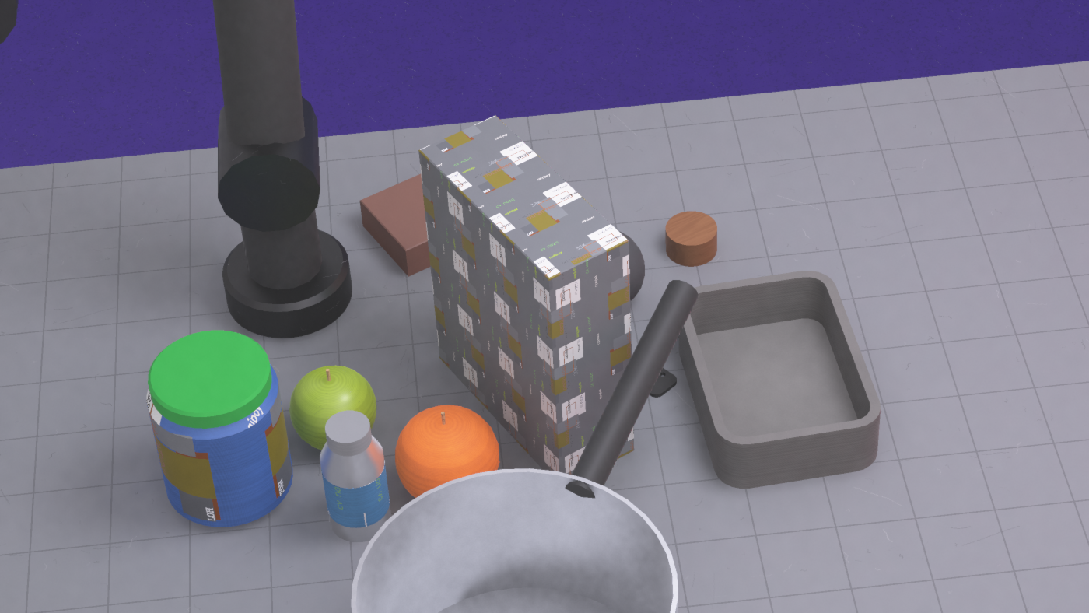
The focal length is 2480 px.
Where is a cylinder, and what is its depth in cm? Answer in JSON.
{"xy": [691, 239], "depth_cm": 187.6}
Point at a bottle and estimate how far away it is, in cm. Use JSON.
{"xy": [354, 478], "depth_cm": 165.6}
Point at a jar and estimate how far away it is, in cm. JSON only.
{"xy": [219, 429], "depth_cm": 164.7}
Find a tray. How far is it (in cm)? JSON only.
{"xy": [779, 380], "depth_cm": 179.0}
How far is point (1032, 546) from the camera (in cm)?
167.2
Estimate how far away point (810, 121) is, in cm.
200.5
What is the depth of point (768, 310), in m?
1.824
